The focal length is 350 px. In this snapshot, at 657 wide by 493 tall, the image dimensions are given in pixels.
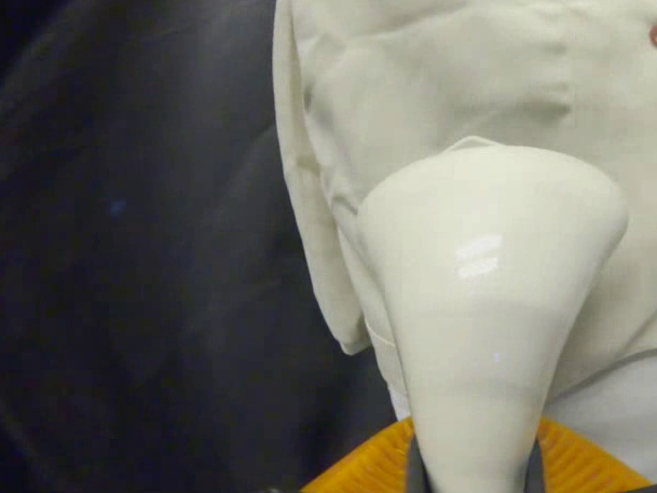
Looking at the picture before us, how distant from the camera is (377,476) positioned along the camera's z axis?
0.275ft

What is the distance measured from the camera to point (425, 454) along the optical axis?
8.8 centimetres

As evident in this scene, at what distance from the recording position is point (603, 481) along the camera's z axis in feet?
0.16

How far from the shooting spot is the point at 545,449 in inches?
3.02

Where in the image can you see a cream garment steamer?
(488, 300)

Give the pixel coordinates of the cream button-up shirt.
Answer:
(535,54)

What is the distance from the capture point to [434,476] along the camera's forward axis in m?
0.08

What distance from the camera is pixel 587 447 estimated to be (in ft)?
0.23

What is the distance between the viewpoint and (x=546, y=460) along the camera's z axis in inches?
2.79

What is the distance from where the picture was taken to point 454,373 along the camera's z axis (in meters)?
0.08
